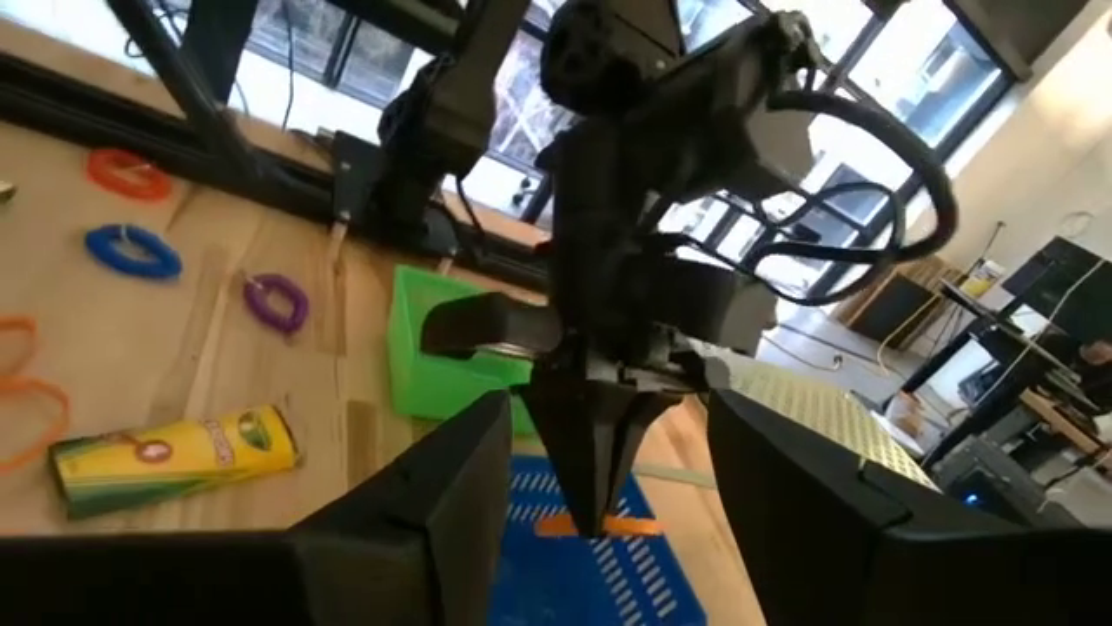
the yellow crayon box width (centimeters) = 3.5
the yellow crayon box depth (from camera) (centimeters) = 25.4
